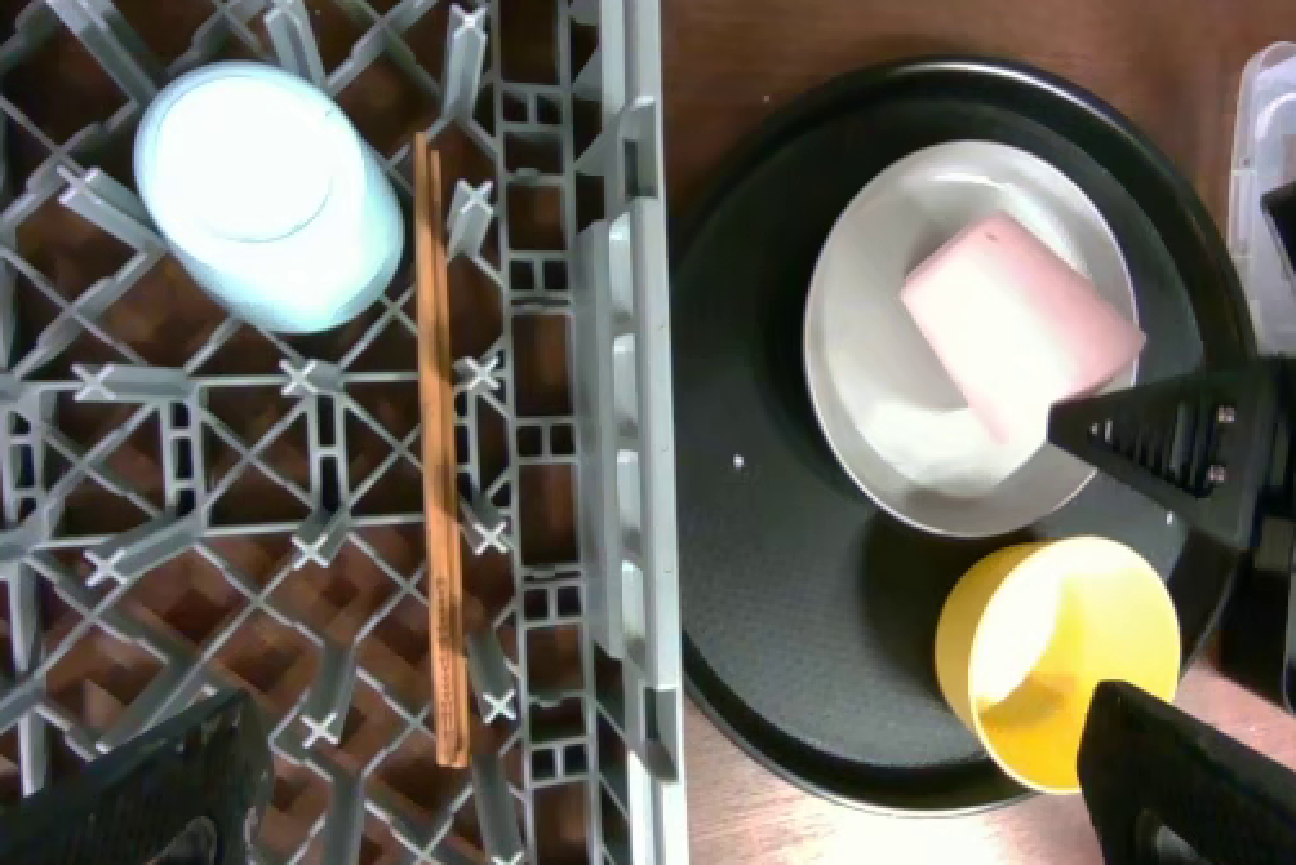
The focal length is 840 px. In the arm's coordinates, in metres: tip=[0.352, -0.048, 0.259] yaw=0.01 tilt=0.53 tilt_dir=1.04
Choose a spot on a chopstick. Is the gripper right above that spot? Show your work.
Chopstick: at (440, 497)
Going straight down, the gripper lands at: (497, 519)
Gap right in the picture ≈ -0.021 m
Gap up in the picture ≈ 0.008 m
Picture right, in the arm's axes = (cos(yaw), sin(yaw)) = (cos(0.01), sin(0.01)) = (1.000, 0.010)
Picture up, in the arm's axes = (-sin(yaw), cos(yaw)) = (-0.010, 1.000)
Move = gap right × picture right + gap up × picture up = -0.021 × (1.000, 0.010) + 0.008 × (-0.010, 1.000) = (-0.021, 0.008) m
Goal = tip + move = (0.352, -0.048) + (-0.021, 0.008) = (0.331, -0.040) m
Length of the move = √((-0.021)² + 0.008²) = 0.022 m
Lined up (within 0.02 m)? 0.022 ≥ 0.02, so no
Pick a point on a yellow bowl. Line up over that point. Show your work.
Yellow bowl: at (1059, 618)
Going straight down, the gripper lands at: (497, 519)
Gap right in the picture ≈ 0.291 m
Gap up in the picture ≈ -0.061 m
Picture right, in the arm's axes = (cos(yaw), sin(yaw)) = (cos(0.01), sin(0.01)) = (1.000, 0.010)
Picture up, in the arm's axes = (-sin(yaw), cos(yaw)) = (-0.010, 1.000)
Move = gap right × picture right + gap up × picture up = 0.291 × (1.000, 0.010) + (-0.061) × (-0.010, 1.000) = (0.292, -0.058) m
Goal = tip + move = (0.352, -0.048) + (0.292, -0.058) = (0.644, -0.106) m
Length of the move = √(0.292² + (-0.058)²) = 0.298 m
Lined up to begin with (within 0.02 m)? 0.298 ≥ 0.02, so no
